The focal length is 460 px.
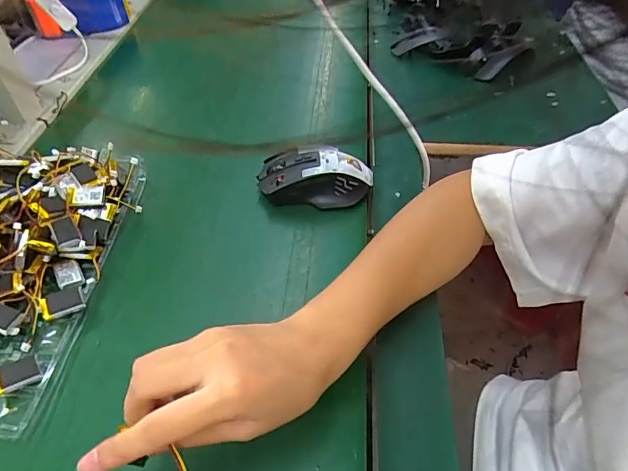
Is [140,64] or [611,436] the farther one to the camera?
[140,64]

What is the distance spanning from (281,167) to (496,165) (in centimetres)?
20.0

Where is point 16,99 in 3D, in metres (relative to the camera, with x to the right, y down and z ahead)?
(-0.352, -0.161, 0.534)

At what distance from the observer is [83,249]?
397 mm

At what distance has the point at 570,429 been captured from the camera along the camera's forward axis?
0.40m

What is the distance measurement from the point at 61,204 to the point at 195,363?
0.875ft

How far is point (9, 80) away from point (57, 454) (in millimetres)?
433

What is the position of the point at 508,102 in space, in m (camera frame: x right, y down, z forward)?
(0.246, -0.169, 0.582)

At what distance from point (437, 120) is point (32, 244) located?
458 mm

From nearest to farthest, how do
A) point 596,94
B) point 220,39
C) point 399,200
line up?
point 399,200
point 596,94
point 220,39

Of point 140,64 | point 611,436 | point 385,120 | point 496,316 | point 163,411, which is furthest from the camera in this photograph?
point 496,316

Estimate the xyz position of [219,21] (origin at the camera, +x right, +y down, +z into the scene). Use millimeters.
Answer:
(-195, -443, 941)

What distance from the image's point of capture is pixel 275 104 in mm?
1166

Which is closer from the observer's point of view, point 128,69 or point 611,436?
point 611,436

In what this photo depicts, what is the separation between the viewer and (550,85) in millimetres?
585

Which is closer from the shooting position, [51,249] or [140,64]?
[51,249]

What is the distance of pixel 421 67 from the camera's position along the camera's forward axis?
611mm

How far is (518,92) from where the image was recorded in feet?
1.93

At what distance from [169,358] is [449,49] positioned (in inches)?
22.20

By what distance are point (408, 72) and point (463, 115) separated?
0.10m

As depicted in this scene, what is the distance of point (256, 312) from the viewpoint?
37.7 centimetres

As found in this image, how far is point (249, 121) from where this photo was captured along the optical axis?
3.958 feet

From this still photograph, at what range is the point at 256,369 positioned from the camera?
0.24 meters
